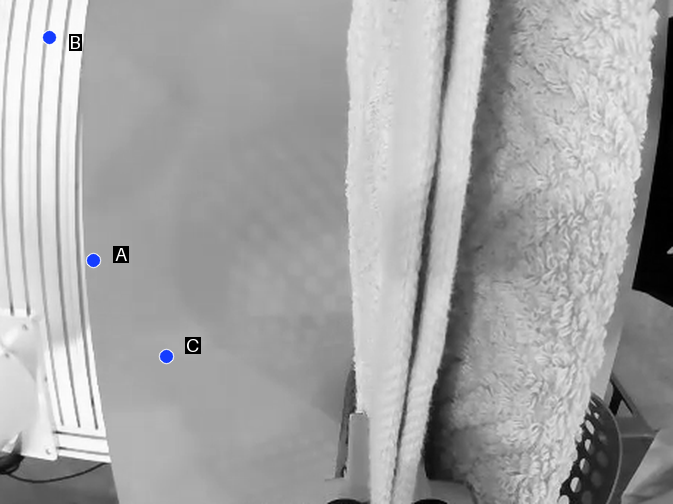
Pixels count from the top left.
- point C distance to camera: 0.537 meters.
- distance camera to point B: 0.590 meters.
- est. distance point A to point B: 0.329 meters.
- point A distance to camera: 0.509 meters.
